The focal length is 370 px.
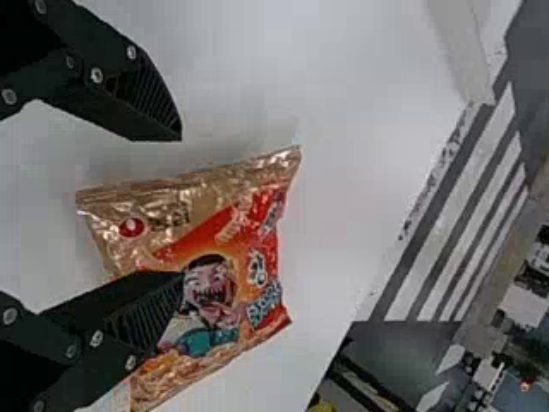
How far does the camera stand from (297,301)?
48.6 centimetres

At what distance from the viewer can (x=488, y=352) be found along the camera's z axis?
18.372 feet

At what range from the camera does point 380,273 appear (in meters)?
2.62

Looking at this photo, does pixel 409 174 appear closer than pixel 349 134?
No

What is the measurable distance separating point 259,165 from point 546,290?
1050.5cm

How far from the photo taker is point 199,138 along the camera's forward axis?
0.30 meters

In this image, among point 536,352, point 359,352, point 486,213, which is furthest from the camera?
point 536,352

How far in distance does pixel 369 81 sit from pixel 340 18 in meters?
0.09

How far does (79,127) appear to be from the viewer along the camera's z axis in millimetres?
240

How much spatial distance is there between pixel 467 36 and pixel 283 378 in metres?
0.53

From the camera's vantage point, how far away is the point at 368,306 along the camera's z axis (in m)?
2.71

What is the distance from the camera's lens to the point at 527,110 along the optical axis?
3.58 m

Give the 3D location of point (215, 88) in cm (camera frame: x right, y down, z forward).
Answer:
(-4.4, -9.0, 28.9)

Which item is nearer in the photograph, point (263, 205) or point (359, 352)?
point (263, 205)

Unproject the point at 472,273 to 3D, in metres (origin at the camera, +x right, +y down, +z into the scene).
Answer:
(2.684, 0.919, 4.810)

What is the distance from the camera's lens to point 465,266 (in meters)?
4.39

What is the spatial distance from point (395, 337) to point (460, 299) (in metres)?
2.02

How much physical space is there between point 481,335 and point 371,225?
21.168 feet

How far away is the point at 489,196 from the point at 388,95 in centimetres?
408.8

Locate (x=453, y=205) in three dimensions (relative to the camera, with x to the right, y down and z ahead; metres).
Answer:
(1.580, -0.008, 3.147)

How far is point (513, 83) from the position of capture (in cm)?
297.9

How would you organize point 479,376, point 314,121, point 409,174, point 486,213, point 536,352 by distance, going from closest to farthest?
point 314,121 < point 409,174 < point 486,213 < point 479,376 < point 536,352

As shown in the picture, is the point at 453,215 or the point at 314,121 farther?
the point at 453,215
